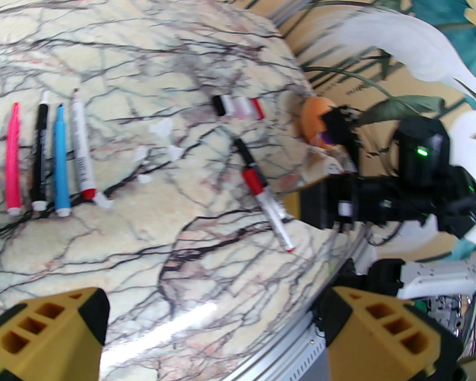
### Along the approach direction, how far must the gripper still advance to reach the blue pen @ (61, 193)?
11.6 centimeters

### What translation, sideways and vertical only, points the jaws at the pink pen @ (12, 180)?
left by 18.0 centimeters, up by 0.8 centimeters

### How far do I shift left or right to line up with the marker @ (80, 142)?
left by 12.6 centimeters

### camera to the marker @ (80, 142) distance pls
22.1 centimeters

